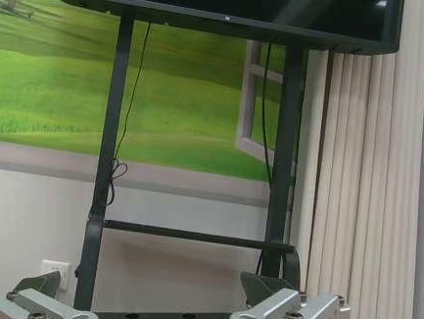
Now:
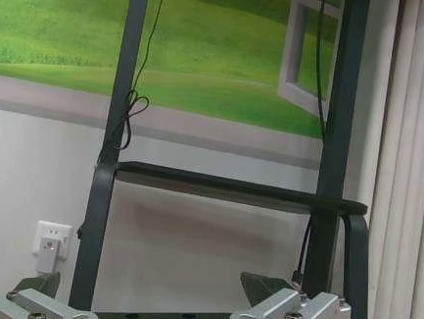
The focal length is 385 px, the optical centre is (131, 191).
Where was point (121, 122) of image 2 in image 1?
[106, 184]
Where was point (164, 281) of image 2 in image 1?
[147, 305]
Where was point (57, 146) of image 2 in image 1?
[56, 198]
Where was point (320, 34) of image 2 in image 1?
[266, 96]
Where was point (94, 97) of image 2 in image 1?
[85, 157]
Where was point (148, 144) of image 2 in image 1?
[131, 194]
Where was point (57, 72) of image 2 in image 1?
[54, 137]
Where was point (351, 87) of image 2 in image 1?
[289, 146]
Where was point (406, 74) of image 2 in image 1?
[333, 132]
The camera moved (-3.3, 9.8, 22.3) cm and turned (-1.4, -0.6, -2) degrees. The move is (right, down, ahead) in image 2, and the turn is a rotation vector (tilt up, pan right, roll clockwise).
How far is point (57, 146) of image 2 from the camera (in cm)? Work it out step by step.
Match in image 1: (56, 198)
Lens distortion: small
Without the rotation = (56, 198) rotated by (1.4, 0.6, 2) degrees = (60, 186)
Disparity in y = 186 - 146 = 40 px
Pixels from centre = 186 - 191 = -5 px
Depth = (focal length · move down - pixels from centre · move ahead) / disparity = (385 · 9.8 - (-5) · 22.3) / 40 = (3773 - (-111.5)) / 40 = 3884.5 / 40 = 97.1 cm
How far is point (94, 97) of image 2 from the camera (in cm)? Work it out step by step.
Match in image 1: (85, 157)
Lens distortion: small
Without the rotation = (85, 157) rotated by (1.4, 0.6, 2) degrees = (90, 146)
Disparity in y = 146 - 97 = 49 px
Pixels from centre = 146 - 191 = -45 px
Depth = (focal length · move down - pixels from centre · move ahead) / disparity = (385 · 9.8 - (-45) · 22.3) / 49 = (3773 - (-1003.5)) / 49 = 4776.5 / 49 = 97.5 cm
